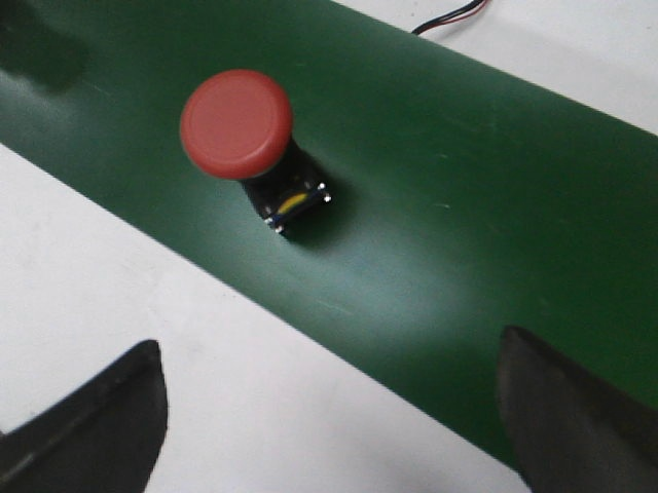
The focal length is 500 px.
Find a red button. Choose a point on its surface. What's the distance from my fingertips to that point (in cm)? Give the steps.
Where the fingertips would meet: pixel (338, 373), depth ≈ 11.7 cm
Red button: pixel (236, 120), depth ≈ 15.9 cm
Ahead = object depth - fingertip depth = 15.9 - 11.7 = 4.2 cm
Right of the fingertips ≈ -3.1 cm
Down from the fingertips ≈ -6.8 cm
Total distance = sqrt(ahead^2 + right^2 + down^2) = sqrt(4.2^2 + (-3.1)^2 + (-6.8)^2) = 8.6 cm
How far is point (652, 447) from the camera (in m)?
0.07
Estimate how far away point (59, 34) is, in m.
0.28
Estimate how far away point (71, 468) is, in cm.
7.7
